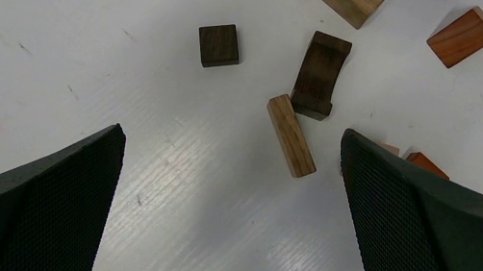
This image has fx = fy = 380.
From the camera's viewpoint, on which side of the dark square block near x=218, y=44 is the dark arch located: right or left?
right
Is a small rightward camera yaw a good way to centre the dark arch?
yes
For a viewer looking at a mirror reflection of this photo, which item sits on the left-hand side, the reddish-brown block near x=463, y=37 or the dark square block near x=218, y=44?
the reddish-brown block
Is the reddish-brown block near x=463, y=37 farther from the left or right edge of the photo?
left
